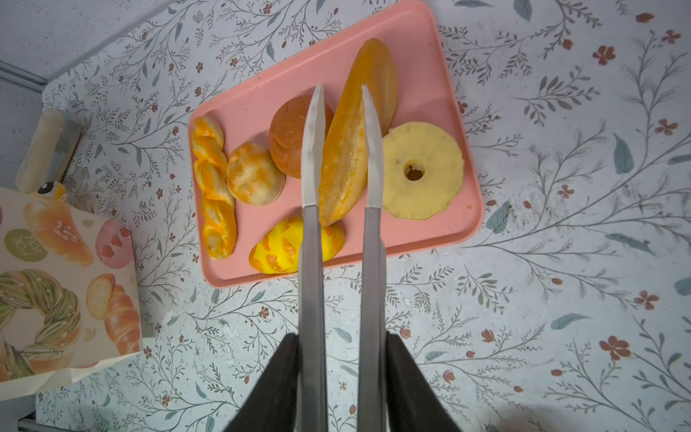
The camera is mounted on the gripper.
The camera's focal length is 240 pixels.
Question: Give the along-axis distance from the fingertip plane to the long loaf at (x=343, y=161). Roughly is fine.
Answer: Around 17 cm.

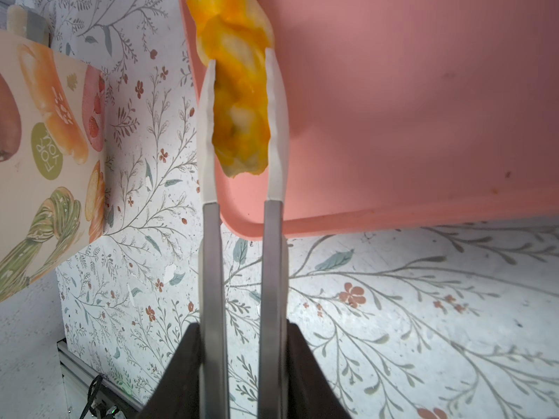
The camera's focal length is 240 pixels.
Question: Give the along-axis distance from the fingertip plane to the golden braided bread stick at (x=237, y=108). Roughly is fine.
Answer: Around 7 cm.

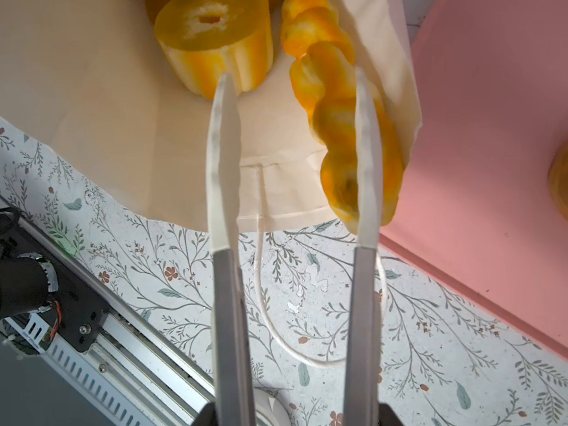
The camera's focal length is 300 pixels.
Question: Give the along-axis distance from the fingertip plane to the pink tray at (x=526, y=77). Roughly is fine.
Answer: Around 23 cm.

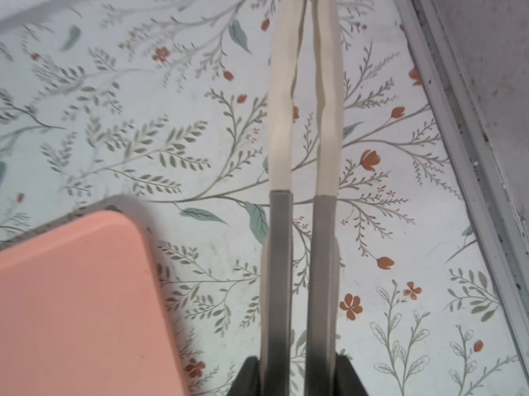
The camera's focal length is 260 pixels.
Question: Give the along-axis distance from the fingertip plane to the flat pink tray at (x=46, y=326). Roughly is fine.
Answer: Around 9 cm.

